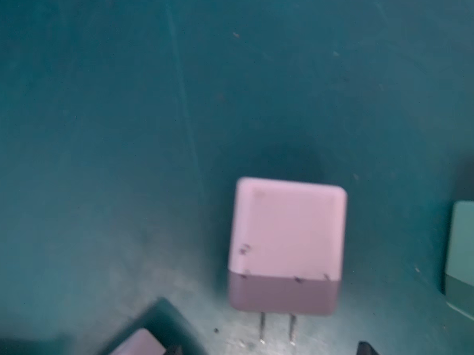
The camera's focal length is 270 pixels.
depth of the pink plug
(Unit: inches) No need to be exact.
4 inches
